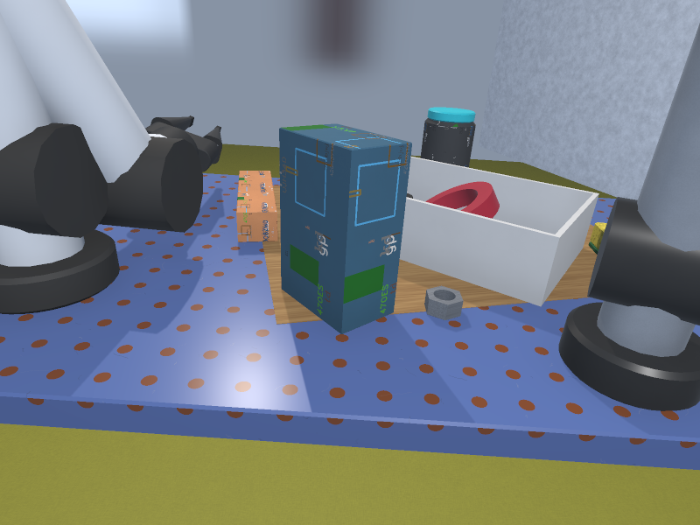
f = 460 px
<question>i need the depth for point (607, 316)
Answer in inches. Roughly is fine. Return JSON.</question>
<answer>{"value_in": 14}</answer>
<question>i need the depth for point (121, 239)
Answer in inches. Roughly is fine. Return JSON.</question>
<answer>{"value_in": 22}</answer>
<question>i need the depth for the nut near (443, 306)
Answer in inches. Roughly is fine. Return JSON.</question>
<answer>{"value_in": 17}</answer>
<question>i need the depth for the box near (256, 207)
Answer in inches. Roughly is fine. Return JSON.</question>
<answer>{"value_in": 22}</answer>
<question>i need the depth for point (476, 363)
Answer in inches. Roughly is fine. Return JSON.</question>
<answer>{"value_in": 15}</answer>
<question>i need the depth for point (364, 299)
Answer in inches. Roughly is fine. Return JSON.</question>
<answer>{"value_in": 16}</answer>
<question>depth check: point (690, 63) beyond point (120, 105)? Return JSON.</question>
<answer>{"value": false}</answer>
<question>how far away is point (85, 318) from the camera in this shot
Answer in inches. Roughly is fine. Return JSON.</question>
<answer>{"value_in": 16}</answer>
